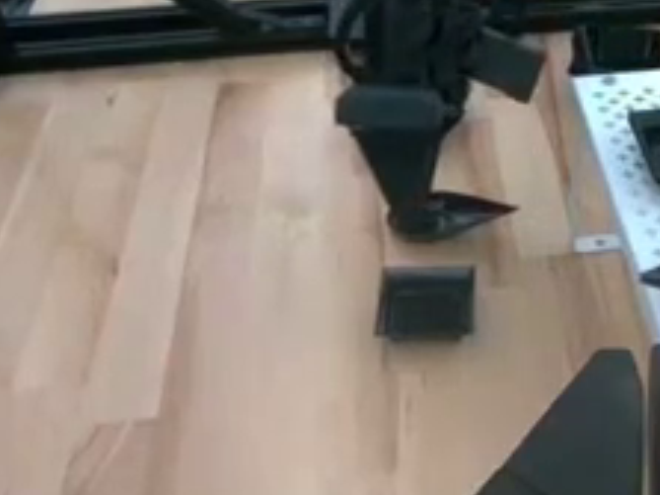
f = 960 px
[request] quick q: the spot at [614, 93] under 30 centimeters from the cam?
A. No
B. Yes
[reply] A. No
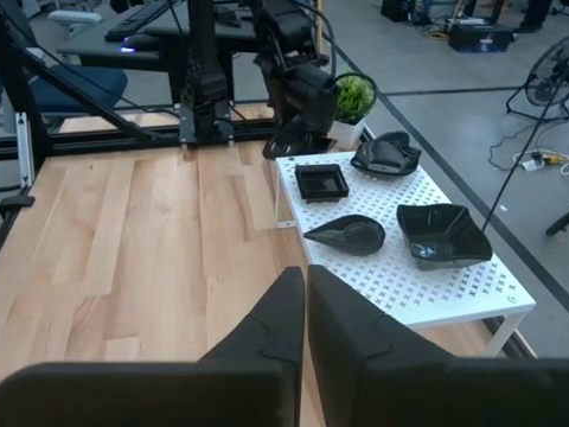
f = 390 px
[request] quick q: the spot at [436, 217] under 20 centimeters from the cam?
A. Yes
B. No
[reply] B. No
